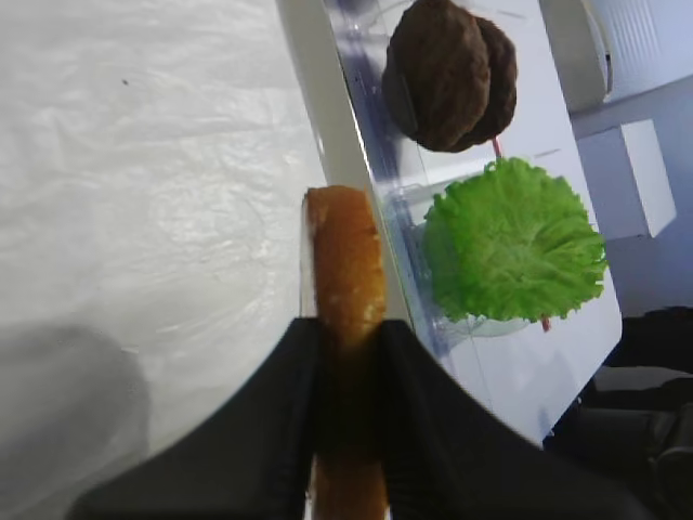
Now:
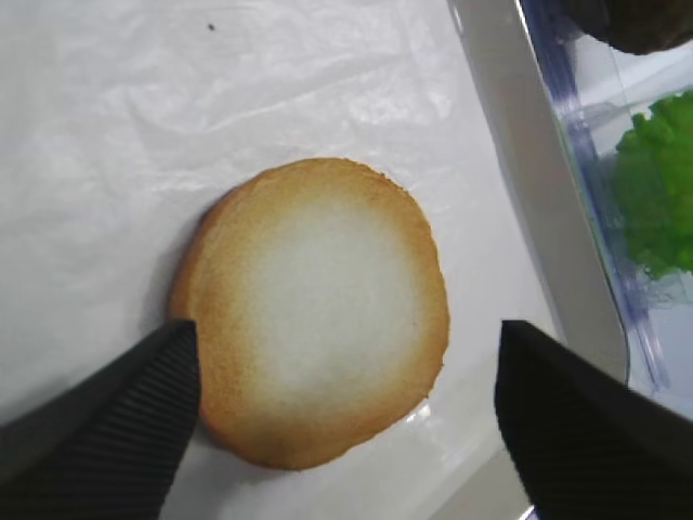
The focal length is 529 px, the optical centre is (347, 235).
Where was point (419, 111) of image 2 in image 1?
[276, 165]
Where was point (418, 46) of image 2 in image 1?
[279, 122]
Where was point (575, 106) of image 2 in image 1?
[397, 186]
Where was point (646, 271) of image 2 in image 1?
[446, 314]
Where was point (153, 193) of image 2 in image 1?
[62, 184]
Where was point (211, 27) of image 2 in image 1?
[125, 82]
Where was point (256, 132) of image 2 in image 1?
[147, 157]
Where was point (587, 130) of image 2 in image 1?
[405, 203]
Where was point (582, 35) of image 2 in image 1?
[403, 136]
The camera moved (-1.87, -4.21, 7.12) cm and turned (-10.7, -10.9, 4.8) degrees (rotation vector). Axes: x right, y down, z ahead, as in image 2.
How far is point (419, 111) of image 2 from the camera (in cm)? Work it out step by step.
In image 1: (276, 165)
Lens distortion: small
Without the rotation = (276, 165) rotated by (10.7, 10.9, -4.8) degrees = (366, 64)
Disparity in x = 366 - 419 = -53 px
Pixels from centre = 366 - 347 = 19 px
Depth = (focal length · move right - pixels from centre · move ahead) / disparity = (529 · (-1.87) - 19 · 7.12) / (-53) = (-989.23 - 135.28) / (-53) = -1124.51 / (-53) = 21.2 cm
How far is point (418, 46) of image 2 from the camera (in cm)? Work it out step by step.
In image 1: (279, 122)
Lens distortion: small
Without the rotation = (279, 122) rotated by (10.7, 10.9, -4.8) degrees = (365, 17)
Disparity in x = 365 - 418 = -53 px
Pixels from centre = 365 - 347 = 18 px
Depth = (focal length · move right - pixels from centre · move ahead) / disparity = (529 · (-1.87) - 18 · 7.12) / (-53) = (-989.23 - 128.16) / (-53) = -1117.39 / (-53) = 21.1 cm
